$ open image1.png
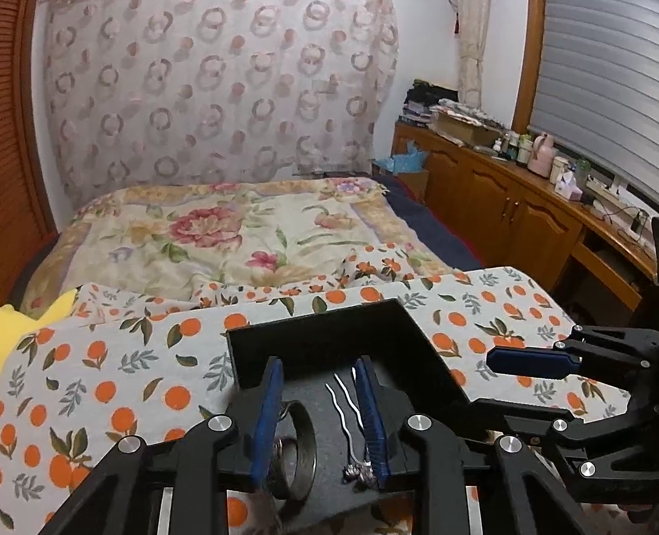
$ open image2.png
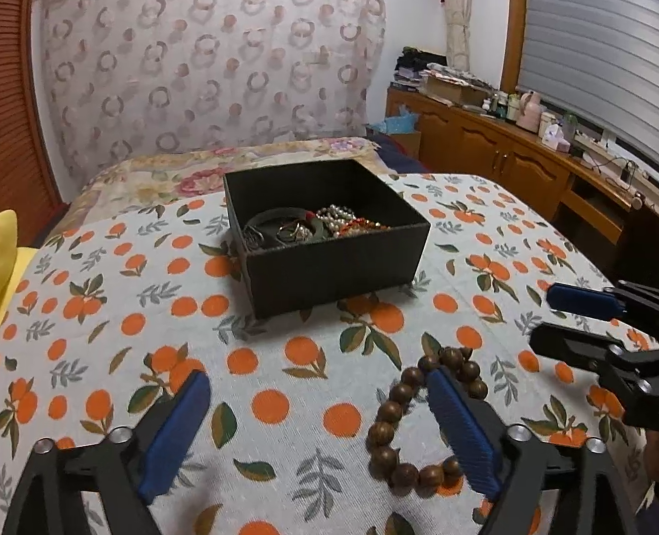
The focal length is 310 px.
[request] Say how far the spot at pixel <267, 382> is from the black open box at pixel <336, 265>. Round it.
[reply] 3 inches.
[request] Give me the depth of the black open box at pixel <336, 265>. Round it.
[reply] 8 inches.
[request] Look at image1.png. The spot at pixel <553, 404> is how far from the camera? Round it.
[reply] 9 inches.
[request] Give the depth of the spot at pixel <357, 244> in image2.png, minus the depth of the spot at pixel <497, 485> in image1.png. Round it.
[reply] 5 inches.
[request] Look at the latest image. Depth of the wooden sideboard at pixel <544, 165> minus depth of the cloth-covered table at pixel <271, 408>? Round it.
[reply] 37 inches.
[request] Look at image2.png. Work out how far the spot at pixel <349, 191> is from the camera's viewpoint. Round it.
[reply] 12 inches.
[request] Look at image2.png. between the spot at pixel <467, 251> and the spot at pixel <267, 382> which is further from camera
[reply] The spot at pixel <467, 251>.
